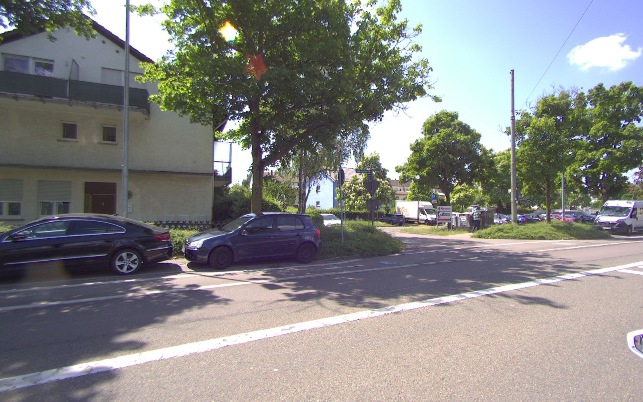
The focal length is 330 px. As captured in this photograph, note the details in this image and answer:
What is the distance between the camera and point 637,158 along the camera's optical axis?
30327 millimetres

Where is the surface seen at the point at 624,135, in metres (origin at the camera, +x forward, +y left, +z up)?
(27.08, -24.67, 5.34)

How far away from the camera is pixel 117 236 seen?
7.95 m

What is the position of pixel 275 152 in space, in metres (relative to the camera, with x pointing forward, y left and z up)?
(12.79, 1.89, 1.88)

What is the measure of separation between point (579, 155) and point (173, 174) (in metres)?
30.4

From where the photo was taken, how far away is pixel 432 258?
33.3 ft

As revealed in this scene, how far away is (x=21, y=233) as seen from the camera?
6940 mm

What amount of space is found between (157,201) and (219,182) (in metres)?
5.84

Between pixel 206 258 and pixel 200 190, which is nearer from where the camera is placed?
pixel 206 258

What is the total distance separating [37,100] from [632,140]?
122 ft

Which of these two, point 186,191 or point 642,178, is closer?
point 186,191

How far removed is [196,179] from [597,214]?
28.5 meters

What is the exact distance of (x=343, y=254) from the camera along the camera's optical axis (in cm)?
1101

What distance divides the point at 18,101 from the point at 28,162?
9.27 ft

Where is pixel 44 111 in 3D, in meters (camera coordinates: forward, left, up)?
(15.20, 12.91, 4.08)

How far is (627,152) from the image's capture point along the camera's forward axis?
27515 mm

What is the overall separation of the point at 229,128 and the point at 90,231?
27.3 feet

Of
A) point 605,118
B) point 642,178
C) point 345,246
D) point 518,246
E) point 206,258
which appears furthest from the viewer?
point 642,178

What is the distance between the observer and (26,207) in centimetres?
1494

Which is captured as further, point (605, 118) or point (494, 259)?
point (605, 118)

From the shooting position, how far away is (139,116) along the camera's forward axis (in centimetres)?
1668

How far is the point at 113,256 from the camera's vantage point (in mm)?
7864

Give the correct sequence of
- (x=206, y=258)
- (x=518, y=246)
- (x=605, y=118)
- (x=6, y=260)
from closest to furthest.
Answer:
1. (x=6, y=260)
2. (x=206, y=258)
3. (x=518, y=246)
4. (x=605, y=118)
